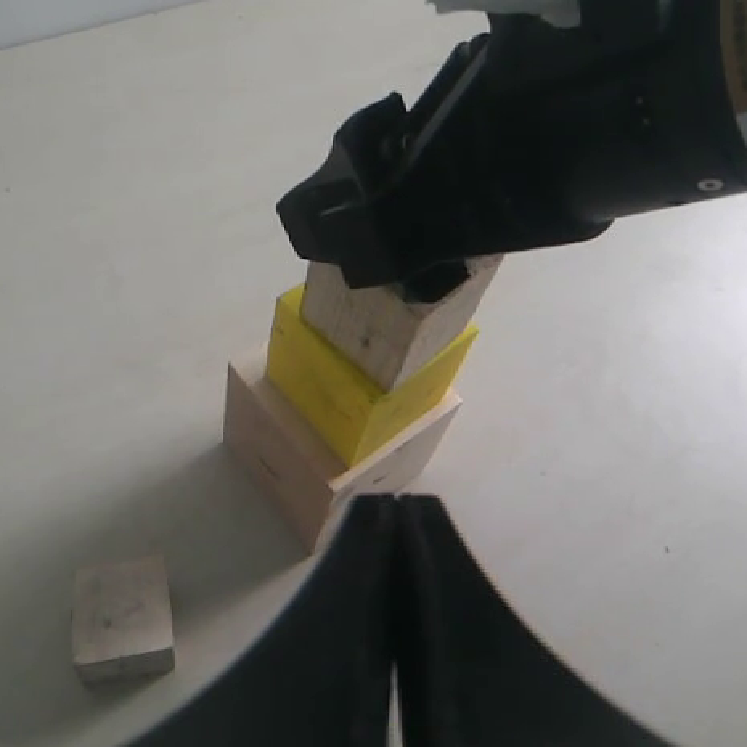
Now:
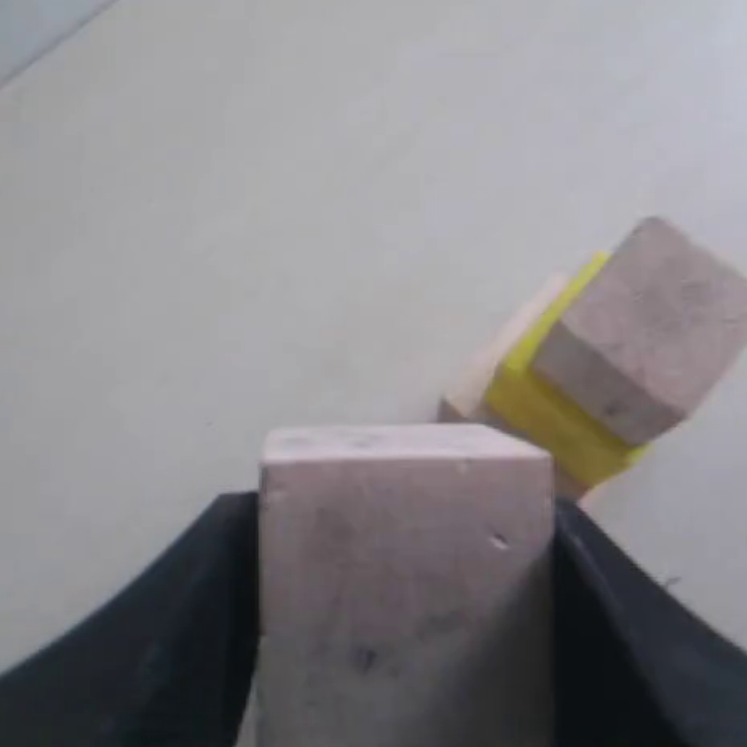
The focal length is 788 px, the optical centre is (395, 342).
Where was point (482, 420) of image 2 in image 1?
[264, 395]
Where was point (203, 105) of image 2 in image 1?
[98, 134]
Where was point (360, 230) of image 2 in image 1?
[210, 263]
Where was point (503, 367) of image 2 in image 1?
[284, 309]
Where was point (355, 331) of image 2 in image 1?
[177, 343]
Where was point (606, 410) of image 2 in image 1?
[359, 339]
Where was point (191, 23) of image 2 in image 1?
[111, 75]
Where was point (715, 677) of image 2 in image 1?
on the gripper
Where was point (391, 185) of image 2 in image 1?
[250, 235]
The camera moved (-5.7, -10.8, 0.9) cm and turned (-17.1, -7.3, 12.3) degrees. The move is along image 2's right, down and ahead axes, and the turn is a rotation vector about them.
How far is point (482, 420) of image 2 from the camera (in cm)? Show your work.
Match in image 1: (264, 395)
Lens distortion: small
Corrected for the turn = (264, 395) rotated by (17.1, 7.3, -12.3) degrees = (353, 175)
Disparity in y = 175 − 420 = -245 px
Pixels from centre = 175 − 342 = -167 px
Depth = (focal length × move down − pixels from centre × move ahead) / disparity = (788 × (-10.8) − (-167) × 0.9) / (-245) = (-8510.4 − (-150.3)) / (-245) = -8360.1 / (-245) = 34.1 cm
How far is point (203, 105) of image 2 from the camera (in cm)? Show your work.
Match in image 1: (98, 134)
Lens distortion: small
Corrected for the turn = (98, 134) rotated by (17.1, 7.3, -12.3) degrees = (114, -62)
Disparity in y = -62 − 105 = -167 px
Pixels from centre = -62 − 342 = -404 px
Depth = (focal length × move down − pixels from centre × move ahead) / disparity = (788 × (-10.8) − (-404) × 0.9) / (-167) = (-8510.4 − (-363.6)) / (-167) = -8146.8 / (-167) = 48.8 cm
